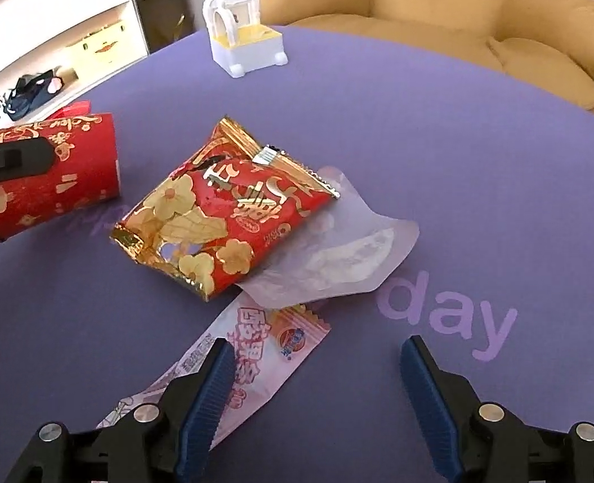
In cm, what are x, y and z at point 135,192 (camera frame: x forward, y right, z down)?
(19.6, -9.9, -3.1)

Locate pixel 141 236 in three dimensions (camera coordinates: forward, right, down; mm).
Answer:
(139, -67, -2)

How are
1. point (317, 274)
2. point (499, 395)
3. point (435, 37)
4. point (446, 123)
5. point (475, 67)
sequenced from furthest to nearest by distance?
point (435, 37) > point (475, 67) > point (446, 123) > point (317, 274) > point (499, 395)

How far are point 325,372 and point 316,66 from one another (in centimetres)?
26.7

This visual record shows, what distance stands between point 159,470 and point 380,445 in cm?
7.3

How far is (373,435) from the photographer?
103 mm

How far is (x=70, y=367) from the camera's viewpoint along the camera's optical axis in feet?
0.413

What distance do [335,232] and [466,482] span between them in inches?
4.54

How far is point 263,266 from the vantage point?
14.4 cm

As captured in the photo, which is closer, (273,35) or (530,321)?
(530,321)

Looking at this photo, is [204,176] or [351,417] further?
[204,176]

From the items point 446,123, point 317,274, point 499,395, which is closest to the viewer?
point 499,395

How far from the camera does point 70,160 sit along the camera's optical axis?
5.87 inches

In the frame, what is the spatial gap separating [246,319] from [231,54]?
0.245m

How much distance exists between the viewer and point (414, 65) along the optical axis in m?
0.283

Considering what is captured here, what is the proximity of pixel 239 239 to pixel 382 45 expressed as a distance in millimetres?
298

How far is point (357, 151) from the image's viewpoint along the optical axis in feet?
0.657

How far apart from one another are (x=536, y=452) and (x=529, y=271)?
0.102 m

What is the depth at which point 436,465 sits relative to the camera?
7.0 centimetres

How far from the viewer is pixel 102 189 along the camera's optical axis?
0.560ft

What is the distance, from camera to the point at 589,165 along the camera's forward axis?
18.5 centimetres

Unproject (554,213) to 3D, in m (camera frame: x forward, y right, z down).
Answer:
(0.158, 0.145, -0.018)

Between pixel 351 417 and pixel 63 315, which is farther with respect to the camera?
pixel 63 315
